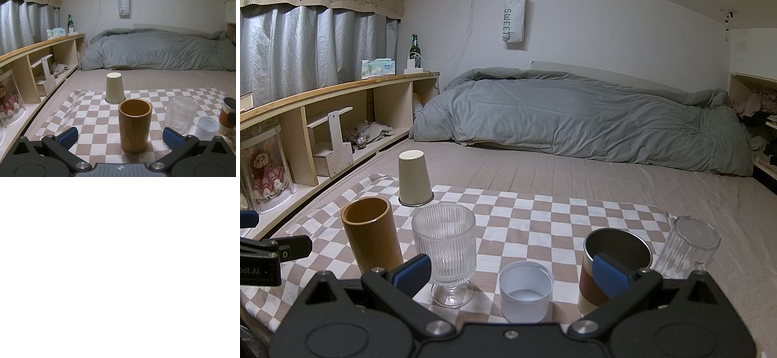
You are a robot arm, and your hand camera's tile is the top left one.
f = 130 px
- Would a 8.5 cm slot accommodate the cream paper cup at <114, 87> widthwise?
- yes
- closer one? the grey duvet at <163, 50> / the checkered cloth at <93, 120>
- the checkered cloth
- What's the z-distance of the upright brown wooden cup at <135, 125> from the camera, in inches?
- 9.9 in
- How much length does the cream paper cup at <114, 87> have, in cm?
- 12.3 cm
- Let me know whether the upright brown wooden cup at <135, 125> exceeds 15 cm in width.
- no
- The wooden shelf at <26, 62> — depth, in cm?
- 44.8 cm
